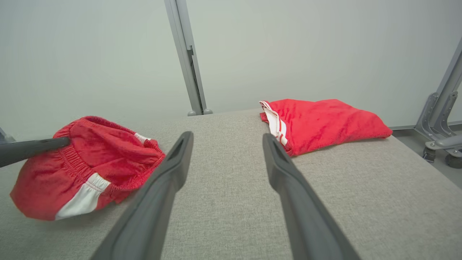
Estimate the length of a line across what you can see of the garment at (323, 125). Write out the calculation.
Physical span ≈ 20.5 cm
Edge pixels: (269, 129), (382, 121)
Apparent span = √((382 - 269)² + (129 - 121)²) = 113 px
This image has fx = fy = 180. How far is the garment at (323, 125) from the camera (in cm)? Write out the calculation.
Depth = focal length · physical span / apparent span = 180 · 20.5 / 113 = 32.7 cm
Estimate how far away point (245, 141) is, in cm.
33.2
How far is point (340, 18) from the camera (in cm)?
57.3
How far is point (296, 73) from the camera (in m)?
0.673
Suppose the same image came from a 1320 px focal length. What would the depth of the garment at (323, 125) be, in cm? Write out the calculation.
Depth = focal length · physical span / apparent span = 1320 · 20.5 / 113 = 239.5 cm
